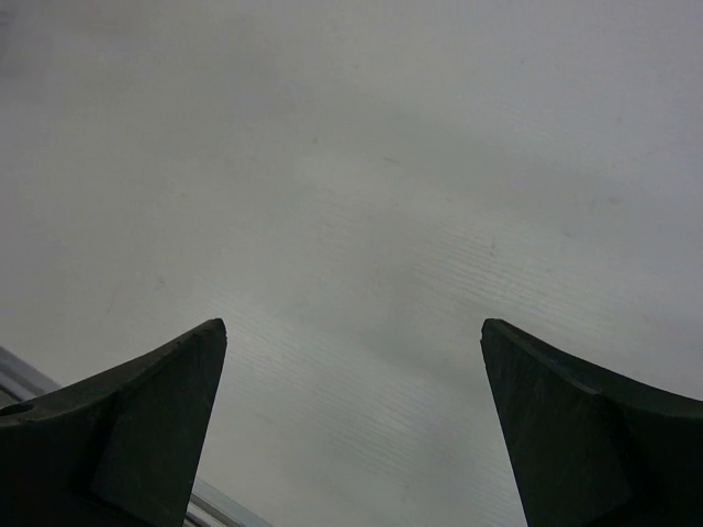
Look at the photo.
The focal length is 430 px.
Operator: Tell me how far into the scene the point at (135, 349) sits, measured from the camera. Give it in m.
Robot: I'd say 0.338 m.
Operator: does the point at (2, 270) exceed 0.5 m in distance from the camera
True or false?
Robot: false
Operator: Depth reading at the point at (203, 483)? Give it in m.
Robot: Its depth is about 0.309 m.
Operator: Range to the point at (111, 434)? Give it in m.
Robot: About 0.081 m from the camera.
Operator: hey which is further back, the point at (389, 36) or the point at (62, 449)
Robot: Farther: the point at (389, 36)
Operator: Work out how far the point at (126, 257) is from the point at (135, 349). Give it in m.
Robot: Approximately 0.076 m.
Operator: Would the point at (126, 257) be more than 0.5 m from the camera in this shot? True or false?
Robot: false
